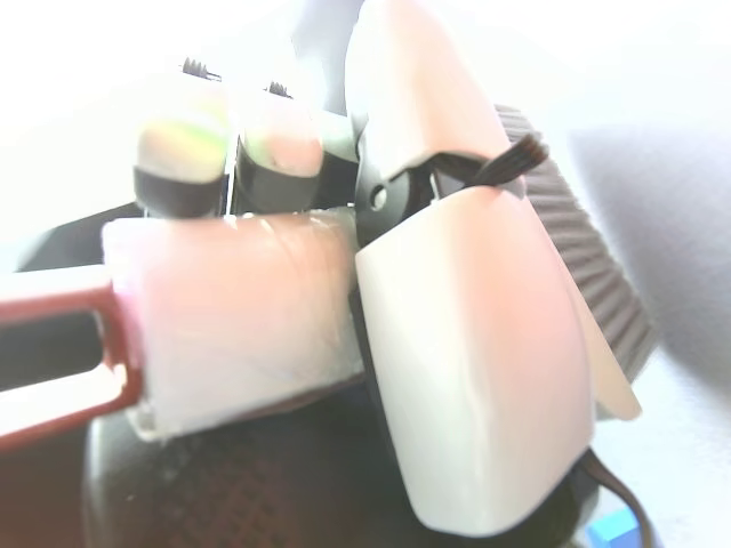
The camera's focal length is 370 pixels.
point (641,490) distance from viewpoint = 8.8 inches
